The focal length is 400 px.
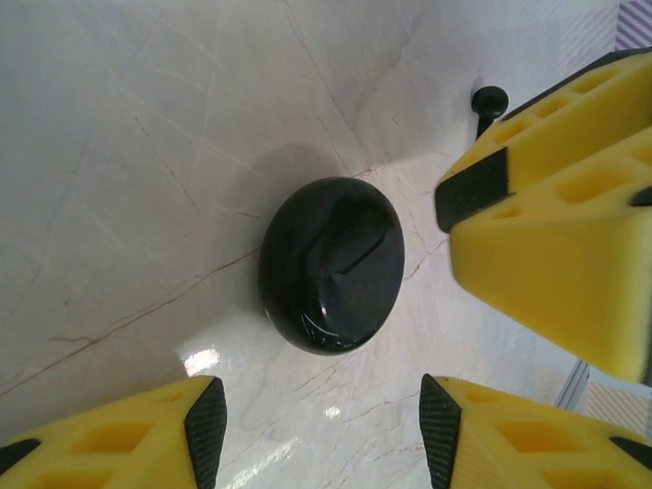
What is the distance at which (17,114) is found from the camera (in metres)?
0.07

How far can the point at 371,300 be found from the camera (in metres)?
0.11

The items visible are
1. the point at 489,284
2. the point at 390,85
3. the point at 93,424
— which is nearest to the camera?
the point at 93,424

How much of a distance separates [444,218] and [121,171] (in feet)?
0.28

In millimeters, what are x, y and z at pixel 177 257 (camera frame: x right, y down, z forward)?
(-33, 3, 89)

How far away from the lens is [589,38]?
361 millimetres

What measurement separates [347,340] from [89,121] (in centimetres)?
7.6

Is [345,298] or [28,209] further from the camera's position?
[345,298]

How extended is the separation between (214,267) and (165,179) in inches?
0.93

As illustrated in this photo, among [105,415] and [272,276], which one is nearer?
[105,415]

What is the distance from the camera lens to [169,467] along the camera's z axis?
0.202 ft

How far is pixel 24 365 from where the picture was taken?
6.9cm

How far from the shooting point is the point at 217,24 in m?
0.09

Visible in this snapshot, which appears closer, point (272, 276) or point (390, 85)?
point (272, 276)

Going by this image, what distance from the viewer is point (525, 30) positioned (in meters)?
0.24

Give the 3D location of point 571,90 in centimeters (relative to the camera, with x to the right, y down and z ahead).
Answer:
(6.9, -4.3, 11.3)

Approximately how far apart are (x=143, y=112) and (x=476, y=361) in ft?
0.74

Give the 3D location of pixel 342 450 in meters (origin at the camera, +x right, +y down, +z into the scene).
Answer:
(0.006, 0.075, 0.145)

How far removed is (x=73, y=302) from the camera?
74 millimetres

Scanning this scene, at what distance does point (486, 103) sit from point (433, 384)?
0.15 metres

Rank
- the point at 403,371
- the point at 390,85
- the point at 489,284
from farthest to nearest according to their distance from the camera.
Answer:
the point at 403,371, the point at 390,85, the point at 489,284

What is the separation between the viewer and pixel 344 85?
0.405ft

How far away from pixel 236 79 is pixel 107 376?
0.235ft
